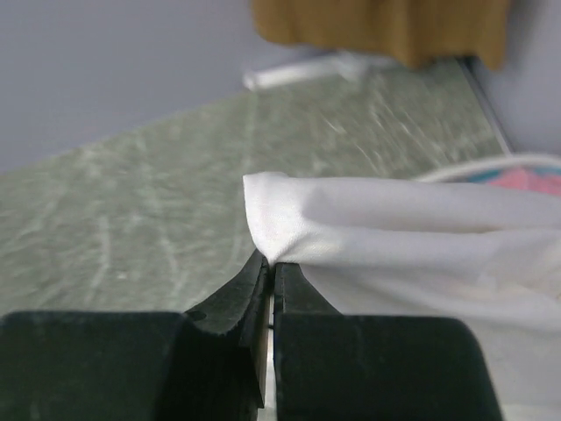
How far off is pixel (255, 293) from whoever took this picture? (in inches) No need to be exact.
4

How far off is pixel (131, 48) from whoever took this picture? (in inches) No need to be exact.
20

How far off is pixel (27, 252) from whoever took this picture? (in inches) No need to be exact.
24

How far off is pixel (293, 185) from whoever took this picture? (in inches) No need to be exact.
6

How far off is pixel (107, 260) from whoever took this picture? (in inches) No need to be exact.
22

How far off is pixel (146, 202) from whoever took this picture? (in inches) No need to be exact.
23

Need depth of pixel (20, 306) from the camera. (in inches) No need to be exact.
23

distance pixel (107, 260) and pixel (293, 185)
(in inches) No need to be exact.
21

